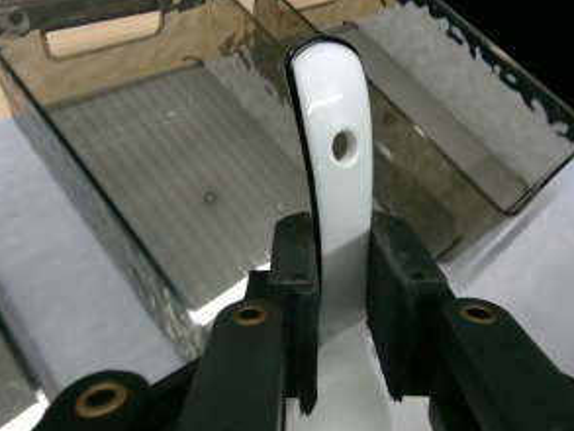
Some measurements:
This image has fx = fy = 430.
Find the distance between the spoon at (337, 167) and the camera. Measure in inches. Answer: 3.5 inches
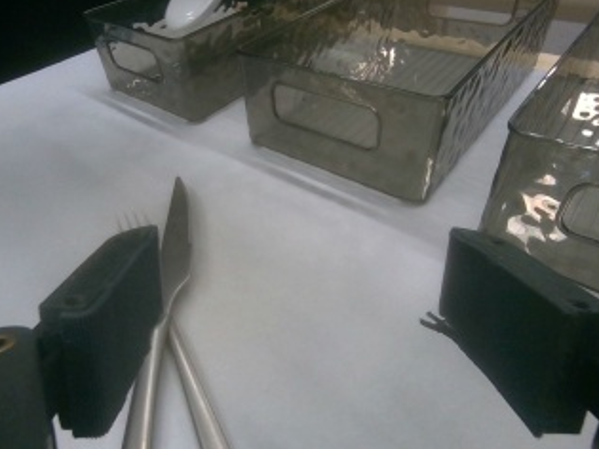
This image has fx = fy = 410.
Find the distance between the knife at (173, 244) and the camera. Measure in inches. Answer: 9.6 inches
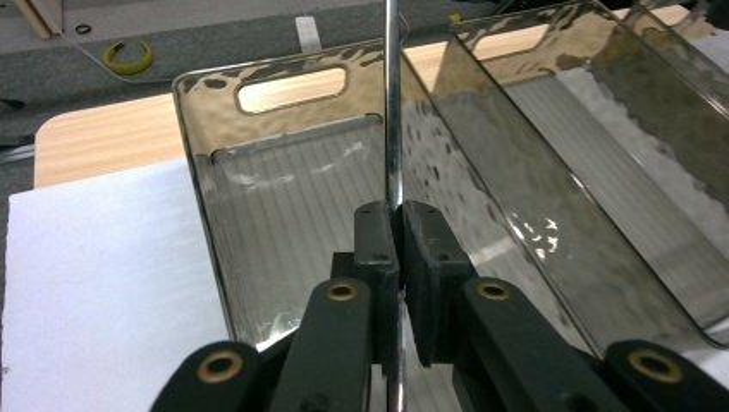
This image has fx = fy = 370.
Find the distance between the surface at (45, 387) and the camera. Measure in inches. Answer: 8.1 inches
